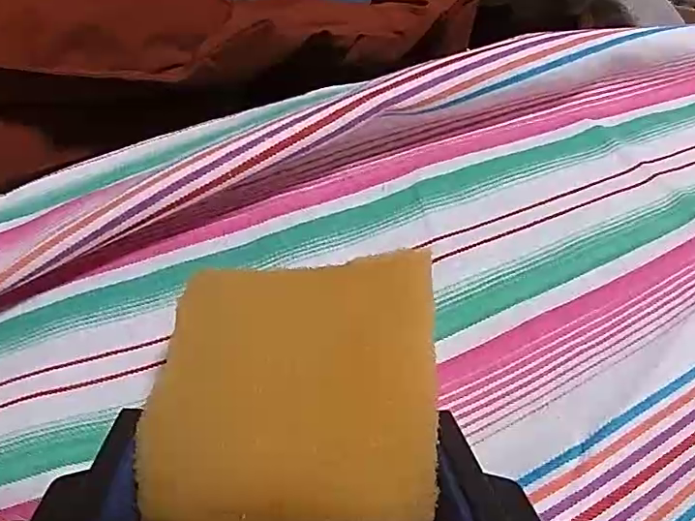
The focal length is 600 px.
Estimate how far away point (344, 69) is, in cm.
30.3
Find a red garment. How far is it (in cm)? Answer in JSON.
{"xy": [74, 58], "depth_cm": 27.7}
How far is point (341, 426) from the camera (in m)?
0.10
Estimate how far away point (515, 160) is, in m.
0.19
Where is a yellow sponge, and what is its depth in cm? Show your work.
Location: (288, 420)
Edges: (139, 426), (435, 417)
Size in the image = √((435 - 139)² + (426 - 417)²) = 296 px
True size ≈ 5.3 cm
Depth = focal length · true size / size in the image = 600 · 5.3 / 296 = 10.7 cm
